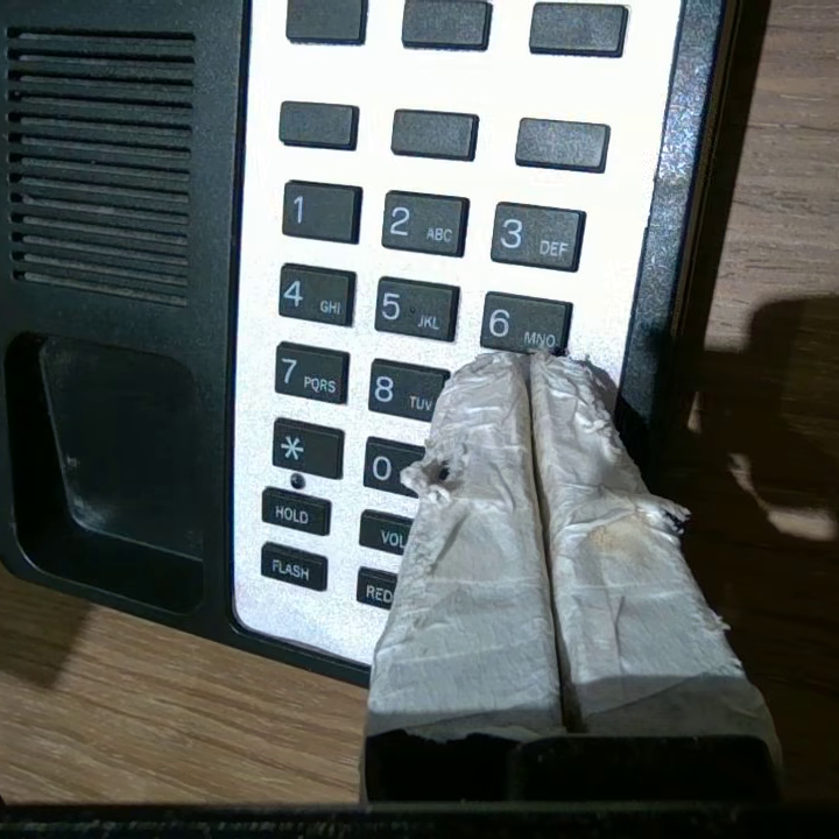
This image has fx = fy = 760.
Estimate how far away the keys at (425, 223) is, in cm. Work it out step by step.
Actual span ≈ 1.5 cm
Endpoints: (383, 218), (465, 228)
Apparent span = sqrt((465 - 383)^2 + (228 - 218)^2) = 83 px
Distance from the camera = focal length * actual span / apparent span = 760 * 1.5 / 83 = 13.7 cm
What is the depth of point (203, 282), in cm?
14.7
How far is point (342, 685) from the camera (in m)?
0.19
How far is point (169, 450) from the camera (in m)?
0.17
